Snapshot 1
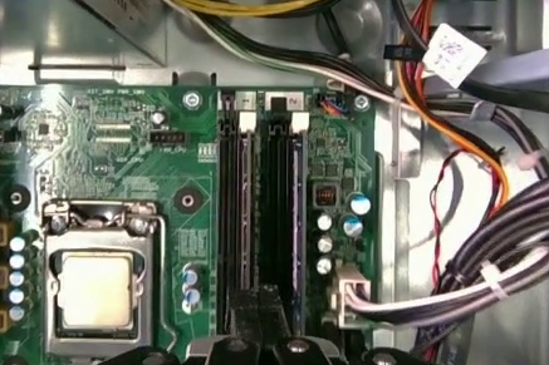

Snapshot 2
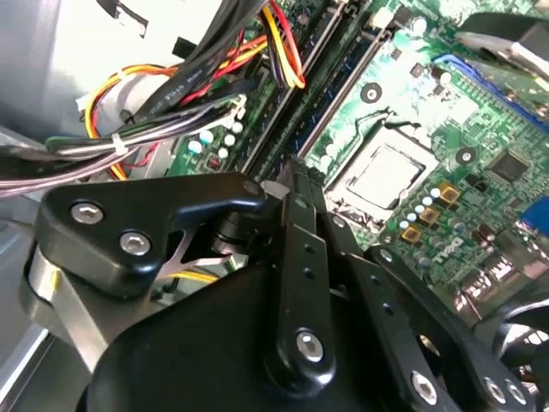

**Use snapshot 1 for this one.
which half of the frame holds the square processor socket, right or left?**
left

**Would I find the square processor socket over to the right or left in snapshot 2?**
right

